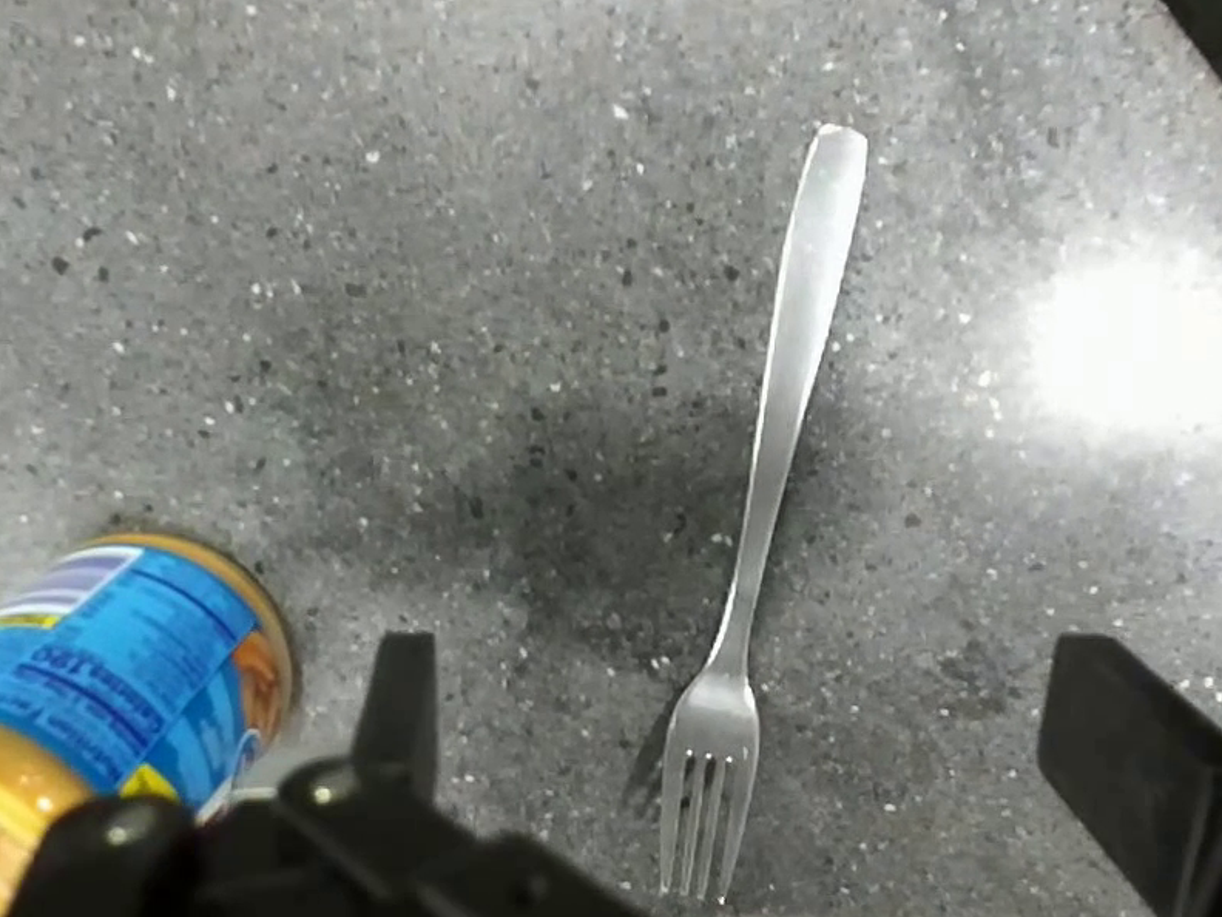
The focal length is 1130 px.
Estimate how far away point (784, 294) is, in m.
0.261
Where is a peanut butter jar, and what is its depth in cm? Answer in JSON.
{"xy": [97, 670], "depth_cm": 24.0}
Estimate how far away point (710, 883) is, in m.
0.318
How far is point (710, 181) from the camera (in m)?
0.255
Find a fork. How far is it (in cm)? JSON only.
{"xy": [783, 400], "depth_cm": 26.9}
